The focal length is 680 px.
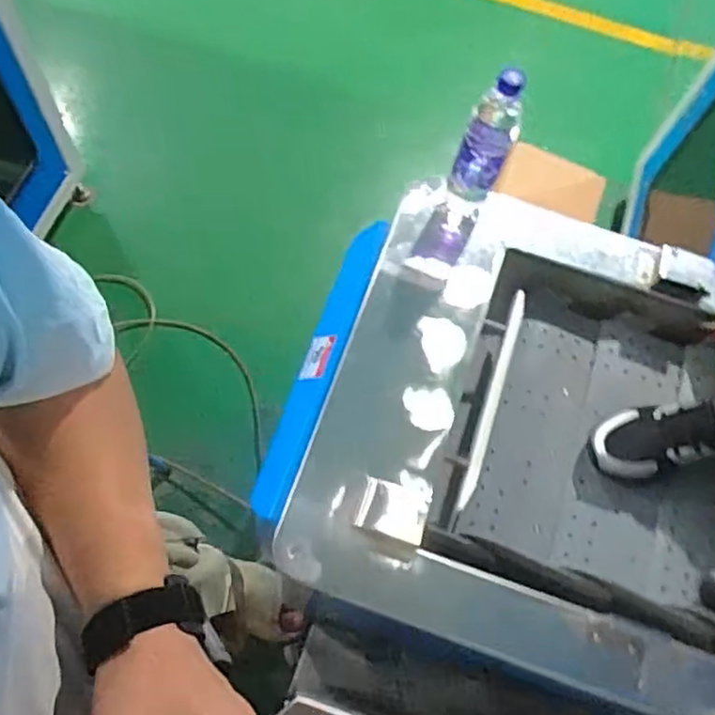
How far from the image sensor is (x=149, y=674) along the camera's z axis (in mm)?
328

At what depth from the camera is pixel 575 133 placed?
2.133 metres

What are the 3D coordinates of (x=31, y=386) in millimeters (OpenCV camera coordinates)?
(-186, 17, 379)

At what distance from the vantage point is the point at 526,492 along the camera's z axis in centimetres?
90.3

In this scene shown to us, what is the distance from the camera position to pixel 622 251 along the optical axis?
3.180 ft

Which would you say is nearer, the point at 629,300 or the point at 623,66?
the point at 629,300

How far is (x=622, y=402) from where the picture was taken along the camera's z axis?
3.161 ft

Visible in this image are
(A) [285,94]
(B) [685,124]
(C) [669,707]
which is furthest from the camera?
(A) [285,94]

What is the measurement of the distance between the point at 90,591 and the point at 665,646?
2.120ft

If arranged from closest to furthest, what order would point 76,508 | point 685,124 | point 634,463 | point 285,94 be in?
point 76,508 → point 634,463 → point 685,124 → point 285,94

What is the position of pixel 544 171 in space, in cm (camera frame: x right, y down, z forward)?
(46.8, -46.7, 173.3)

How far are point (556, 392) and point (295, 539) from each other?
439 mm

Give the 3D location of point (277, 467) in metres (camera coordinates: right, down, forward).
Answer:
(-0.105, 0.144, 0.880)

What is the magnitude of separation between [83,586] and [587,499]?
706 mm

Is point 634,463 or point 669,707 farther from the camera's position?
point 634,463

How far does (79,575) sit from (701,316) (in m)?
0.896

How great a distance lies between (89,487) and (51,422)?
0.047 m

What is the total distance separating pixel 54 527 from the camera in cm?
38.1

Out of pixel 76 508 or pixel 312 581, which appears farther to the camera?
pixel 312 581

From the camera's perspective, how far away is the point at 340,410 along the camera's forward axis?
0.897 m

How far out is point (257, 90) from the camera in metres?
2.094

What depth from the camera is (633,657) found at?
0.749 meters

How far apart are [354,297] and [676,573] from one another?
1.776ft
